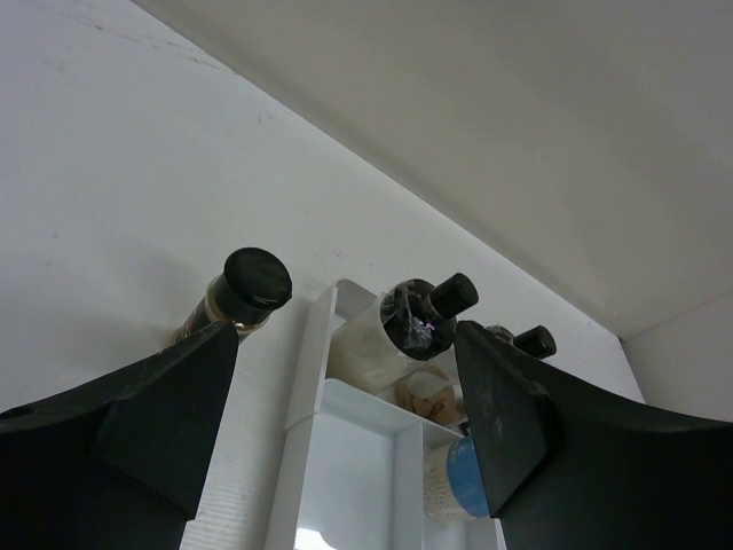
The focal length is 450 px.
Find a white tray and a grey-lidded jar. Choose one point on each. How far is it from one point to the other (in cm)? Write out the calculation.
White tray: at (349, 484), depth ≈ 33.0 cm
Grey-lidded jar: at (253, 287), depth ≈ 24.2 cm
Gap across the image ≈ 15.6 cm
Depth gap = 33.0 - 24.2 = 8.8 cm
Total distance = √(gap across the image² + depth gap²) = √(15.6² + 8.8²) = 17.9 cm
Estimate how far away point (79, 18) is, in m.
0.43
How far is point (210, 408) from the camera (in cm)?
12.6
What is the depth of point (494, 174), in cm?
66.8
